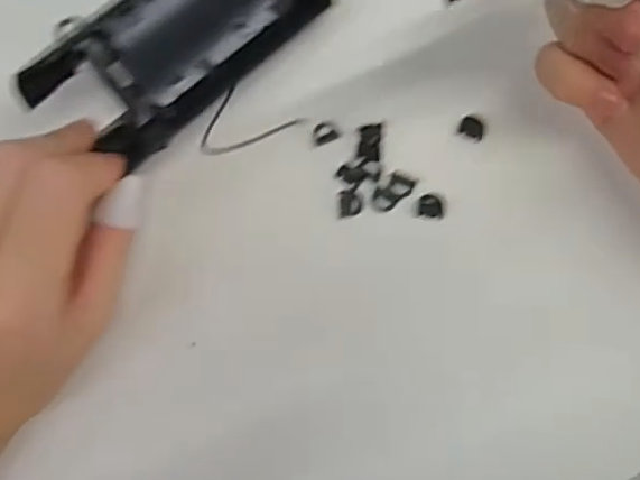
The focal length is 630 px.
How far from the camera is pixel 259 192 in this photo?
24.2 centimetres

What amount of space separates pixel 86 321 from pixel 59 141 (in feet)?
0.193

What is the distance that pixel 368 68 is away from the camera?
0.242 metres

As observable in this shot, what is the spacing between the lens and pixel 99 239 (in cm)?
21.3

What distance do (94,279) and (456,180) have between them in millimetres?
137

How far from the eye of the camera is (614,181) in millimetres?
237

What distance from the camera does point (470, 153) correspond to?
0.243m

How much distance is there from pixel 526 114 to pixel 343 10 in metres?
0.079

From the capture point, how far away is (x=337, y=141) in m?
0.243

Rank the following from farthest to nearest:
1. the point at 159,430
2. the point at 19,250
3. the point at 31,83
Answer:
the point at 159,430, the point at 31,83, the point at 19,250

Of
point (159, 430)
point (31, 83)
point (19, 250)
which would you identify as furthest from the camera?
point (159, 430)

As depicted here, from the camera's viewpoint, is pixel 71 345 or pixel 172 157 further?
pixel 172 157

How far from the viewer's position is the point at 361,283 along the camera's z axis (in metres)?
0.244

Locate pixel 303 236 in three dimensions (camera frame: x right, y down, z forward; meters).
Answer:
(-0.006, -0.002, 0.241)

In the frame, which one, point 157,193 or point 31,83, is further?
point 157,193

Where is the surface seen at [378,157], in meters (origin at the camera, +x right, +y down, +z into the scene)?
(0.022, -0.032, 0.243)

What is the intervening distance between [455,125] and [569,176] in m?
0.048

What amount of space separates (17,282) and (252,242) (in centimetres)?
9.1

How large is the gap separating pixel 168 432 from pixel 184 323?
4.0 centimetres

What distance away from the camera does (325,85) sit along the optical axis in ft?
0.797

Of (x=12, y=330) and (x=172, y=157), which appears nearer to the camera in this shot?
(x=12, y=330)

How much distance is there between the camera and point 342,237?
241 millimetres

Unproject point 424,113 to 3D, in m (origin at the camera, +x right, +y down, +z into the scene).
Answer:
(0.040, -0.049, 0.243)
